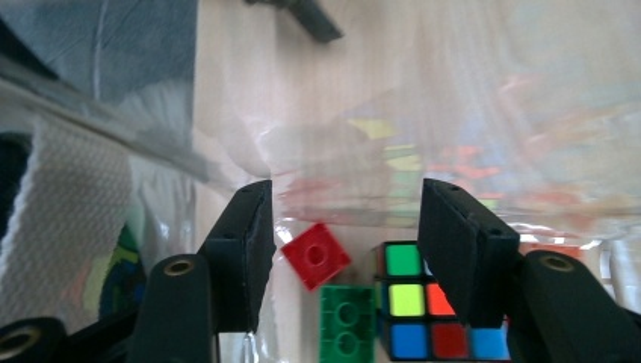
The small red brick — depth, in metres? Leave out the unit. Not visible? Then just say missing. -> 0.200
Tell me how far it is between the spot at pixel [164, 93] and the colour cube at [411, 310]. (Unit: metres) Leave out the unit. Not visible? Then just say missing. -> 0.235
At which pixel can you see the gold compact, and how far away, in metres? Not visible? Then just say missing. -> missing
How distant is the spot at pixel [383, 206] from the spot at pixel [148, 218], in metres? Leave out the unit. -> 0.171
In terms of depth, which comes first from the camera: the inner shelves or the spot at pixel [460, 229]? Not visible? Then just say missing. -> missing
